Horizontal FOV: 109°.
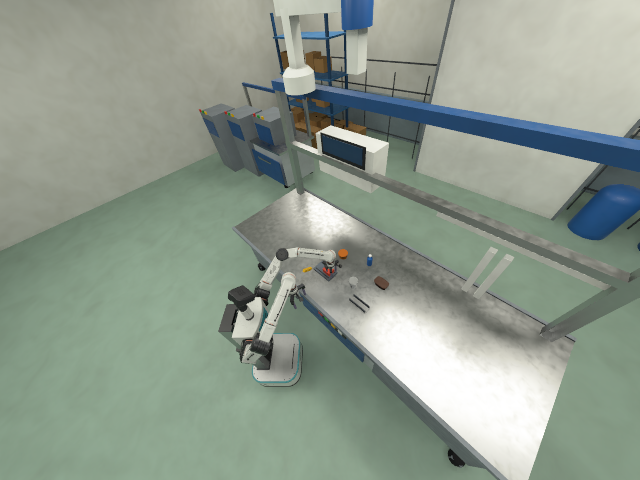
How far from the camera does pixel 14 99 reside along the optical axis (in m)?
3.837

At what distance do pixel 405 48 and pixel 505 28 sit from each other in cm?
237.3

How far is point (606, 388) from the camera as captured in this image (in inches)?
85.83

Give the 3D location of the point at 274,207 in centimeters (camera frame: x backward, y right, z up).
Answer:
(-312.5, -62.6, 44.7)

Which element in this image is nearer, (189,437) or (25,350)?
(189,437)

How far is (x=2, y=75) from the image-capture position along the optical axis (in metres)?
3.656

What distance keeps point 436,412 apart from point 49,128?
283.28 inches

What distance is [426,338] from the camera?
5.934 feet

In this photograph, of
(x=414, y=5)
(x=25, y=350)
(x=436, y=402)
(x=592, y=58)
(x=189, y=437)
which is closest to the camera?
(x=436, y=402)

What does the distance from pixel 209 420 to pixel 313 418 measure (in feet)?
3.541

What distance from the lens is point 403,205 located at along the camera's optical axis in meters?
4.207

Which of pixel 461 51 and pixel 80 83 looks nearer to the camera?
pixel 461 51

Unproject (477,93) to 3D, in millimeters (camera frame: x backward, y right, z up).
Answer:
(-3389, 2349, 2185)

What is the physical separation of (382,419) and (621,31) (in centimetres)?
455.3

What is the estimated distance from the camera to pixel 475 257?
330.2cm

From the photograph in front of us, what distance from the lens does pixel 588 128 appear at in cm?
281.2

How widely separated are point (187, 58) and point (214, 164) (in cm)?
228.3

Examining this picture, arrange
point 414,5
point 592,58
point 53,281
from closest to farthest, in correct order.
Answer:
point 592,58, point 53,281, point 414,5

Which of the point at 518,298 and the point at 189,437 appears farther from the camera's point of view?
the point at 518,298

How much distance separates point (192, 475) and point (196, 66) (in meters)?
7.183

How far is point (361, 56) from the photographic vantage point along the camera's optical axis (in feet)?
4.597

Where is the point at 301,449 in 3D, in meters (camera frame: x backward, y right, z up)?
(-2.118, -0.172, -1.953)

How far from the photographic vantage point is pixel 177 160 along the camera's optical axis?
5952 millimetres
